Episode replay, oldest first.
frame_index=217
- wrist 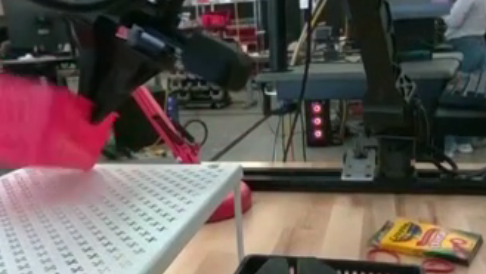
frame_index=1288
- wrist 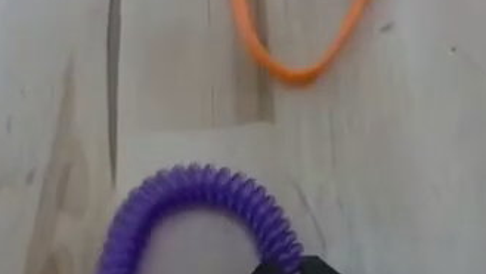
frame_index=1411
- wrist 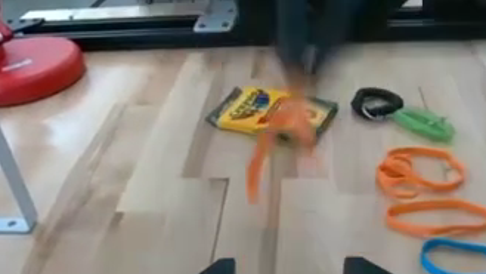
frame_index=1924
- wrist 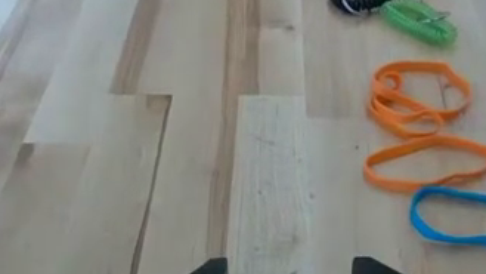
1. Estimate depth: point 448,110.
About 30 cm.
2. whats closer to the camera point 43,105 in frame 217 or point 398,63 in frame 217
The closer one is point 43,105 in frame 217.
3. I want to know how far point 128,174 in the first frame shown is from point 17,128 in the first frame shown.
Straight line: 11 cm.
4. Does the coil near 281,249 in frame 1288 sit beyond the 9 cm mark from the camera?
Yep.
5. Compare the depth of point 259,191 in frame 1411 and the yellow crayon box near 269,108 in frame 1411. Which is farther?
I think the yellow crayon box near 269,108 in frame 1411.
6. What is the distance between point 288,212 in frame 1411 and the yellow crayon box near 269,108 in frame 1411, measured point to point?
Approximately 14 cm.
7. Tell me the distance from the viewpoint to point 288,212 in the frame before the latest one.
Roughly 36 cm from the viewpoint.
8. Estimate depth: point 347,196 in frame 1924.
Its depth is about 26 cm.
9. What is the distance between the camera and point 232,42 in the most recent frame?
That's 36 cm.
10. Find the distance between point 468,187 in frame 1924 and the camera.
Approximately 26 cm.
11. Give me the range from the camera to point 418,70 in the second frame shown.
I'd estimate 13 cm.
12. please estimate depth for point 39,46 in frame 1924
37 cm from the camera.
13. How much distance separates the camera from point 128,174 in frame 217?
Somewhere near 42 cm.
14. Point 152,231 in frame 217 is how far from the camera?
29 cm or so.
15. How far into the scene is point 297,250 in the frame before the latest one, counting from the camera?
Approximately 33 cm.
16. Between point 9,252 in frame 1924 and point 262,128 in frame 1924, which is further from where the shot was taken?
Point 262,128 in frame 1924.
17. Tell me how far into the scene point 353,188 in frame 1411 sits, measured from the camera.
38 cm or so.
